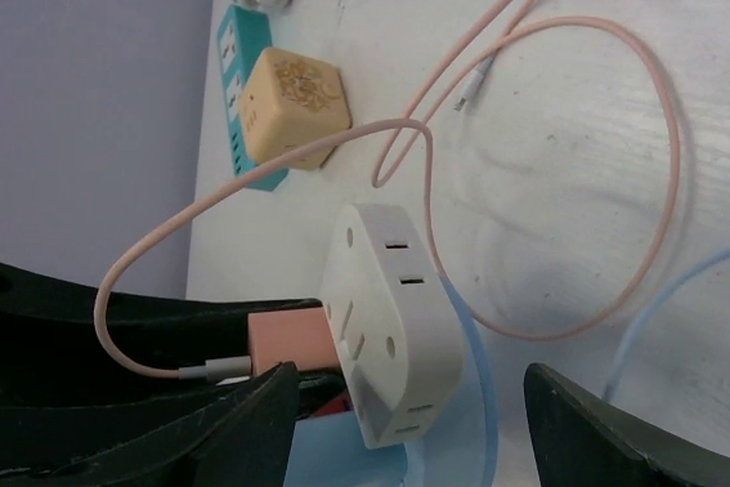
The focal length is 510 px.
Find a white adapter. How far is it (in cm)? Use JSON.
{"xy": [389, 311], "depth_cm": 12.5}
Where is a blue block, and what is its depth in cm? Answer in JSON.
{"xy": [243, 35], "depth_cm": 43.0}
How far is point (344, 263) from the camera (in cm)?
15.3
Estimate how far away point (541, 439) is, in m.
0.13
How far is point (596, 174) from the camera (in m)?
0.21
